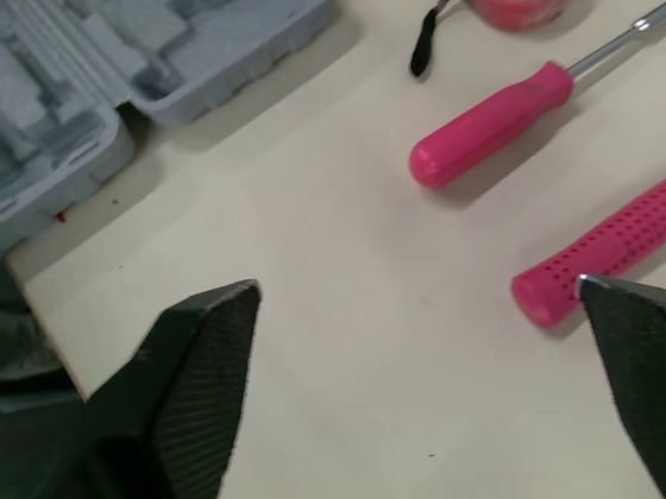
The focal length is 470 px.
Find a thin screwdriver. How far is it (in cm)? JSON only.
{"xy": [443, 157], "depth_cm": 19.4}
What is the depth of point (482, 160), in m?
0.209
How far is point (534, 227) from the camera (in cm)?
19.6
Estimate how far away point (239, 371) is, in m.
0.086
